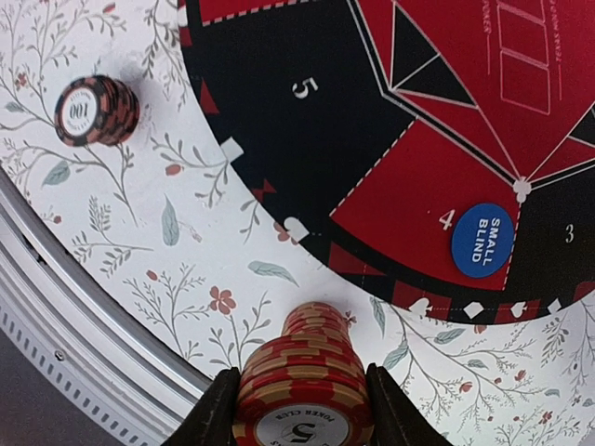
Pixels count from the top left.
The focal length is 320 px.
Point to the blue button.
Answer:
(483, 240)
